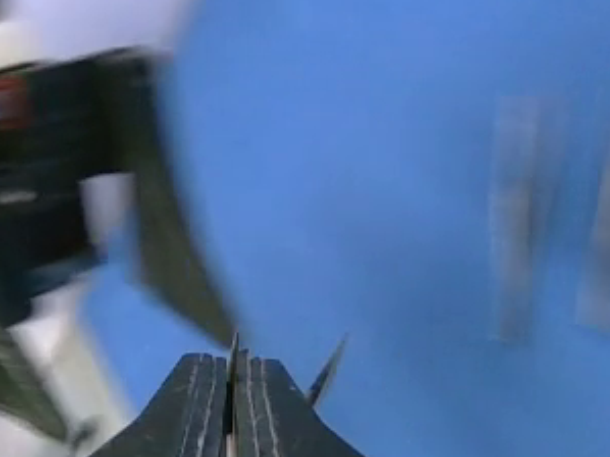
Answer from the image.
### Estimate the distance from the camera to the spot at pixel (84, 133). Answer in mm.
314 mm.

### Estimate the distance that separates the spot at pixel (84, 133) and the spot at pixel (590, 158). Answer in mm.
258 mm.

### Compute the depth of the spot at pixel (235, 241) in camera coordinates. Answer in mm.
666 mm.

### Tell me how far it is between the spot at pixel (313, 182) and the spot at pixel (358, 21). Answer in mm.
120 mm.

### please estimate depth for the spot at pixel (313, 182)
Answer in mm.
599 mm.

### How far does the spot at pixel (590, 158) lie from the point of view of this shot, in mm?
425 mm.

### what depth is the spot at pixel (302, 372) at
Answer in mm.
571 mm.

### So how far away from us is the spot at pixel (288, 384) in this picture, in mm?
119 mm.

